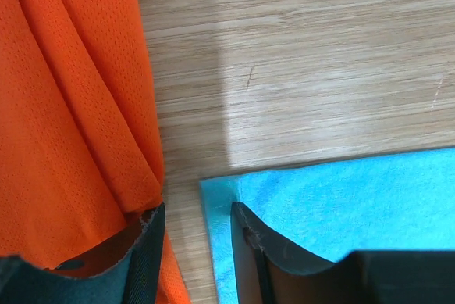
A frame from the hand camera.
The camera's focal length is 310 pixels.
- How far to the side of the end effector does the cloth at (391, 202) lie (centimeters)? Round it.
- To be in line with the cloth at (391, 202), the fingertips should slide 11 centimeters right.
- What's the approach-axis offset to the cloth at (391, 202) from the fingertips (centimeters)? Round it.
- For the fingertips to be even with the cloth at (391, 202), the arm must advance 1 centimeter.
